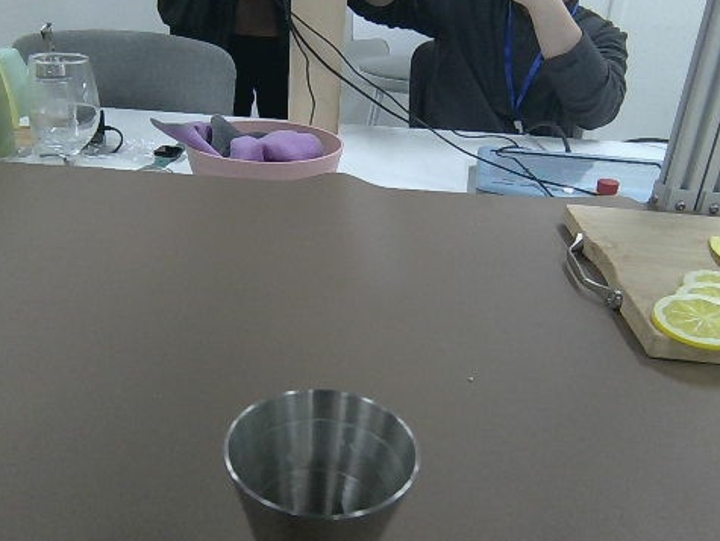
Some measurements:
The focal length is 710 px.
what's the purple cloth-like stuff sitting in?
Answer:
It's in the pink tub.
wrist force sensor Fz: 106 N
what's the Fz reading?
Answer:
Fz reads 106 N.
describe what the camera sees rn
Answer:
A metal cup stands on a brown surface with lemon slices on a wooden board at the right, and a white table with a pink tub, a glass and people behind it.
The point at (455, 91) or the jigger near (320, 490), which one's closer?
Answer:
the jigger near (320, 490)
